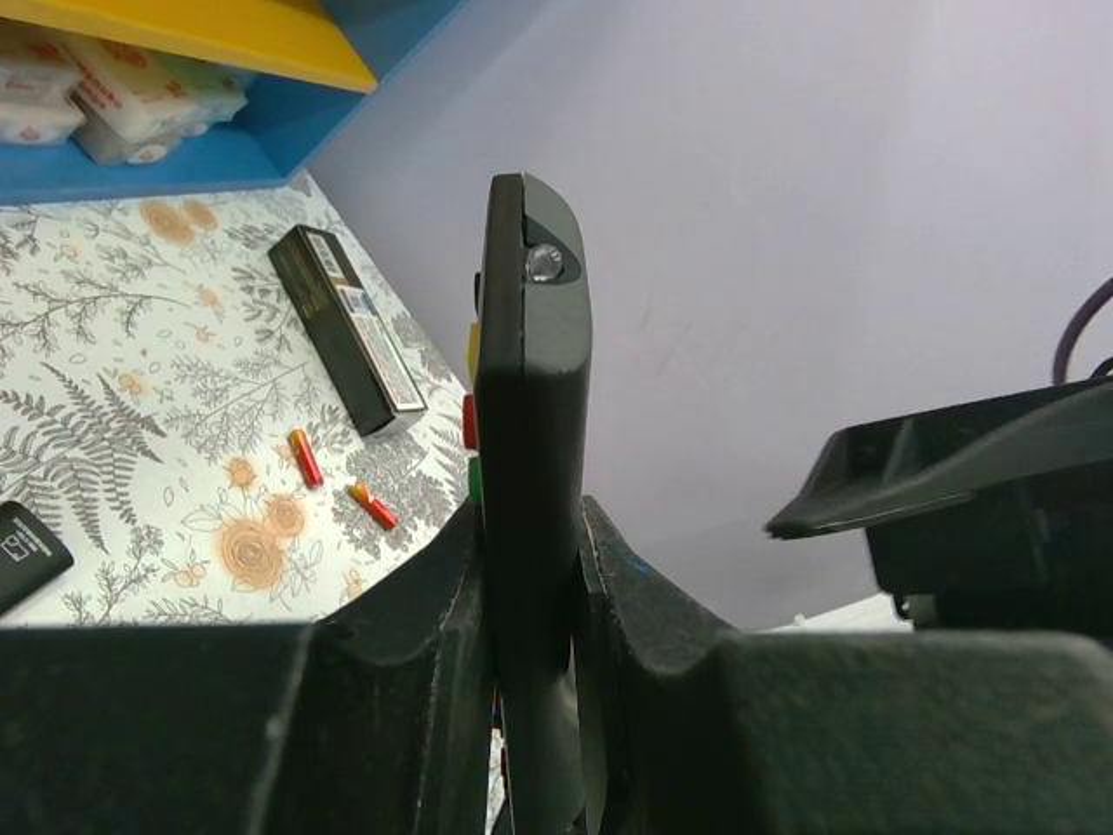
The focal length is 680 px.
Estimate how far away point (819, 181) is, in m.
0.64
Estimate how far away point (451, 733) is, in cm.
5.9
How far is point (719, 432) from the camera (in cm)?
74.0
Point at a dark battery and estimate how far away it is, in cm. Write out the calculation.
Location: (353, 343)
Edges: (294, 227), (397, 428)
Apparent span = sqrt((397 - 294)^2 + (428 - 227)^2) = 226 px
Real span ≈ 19.0 cm
Distance = focal length * real span / apparent span = 680 * 19.0 / 226 = 57.2 cm
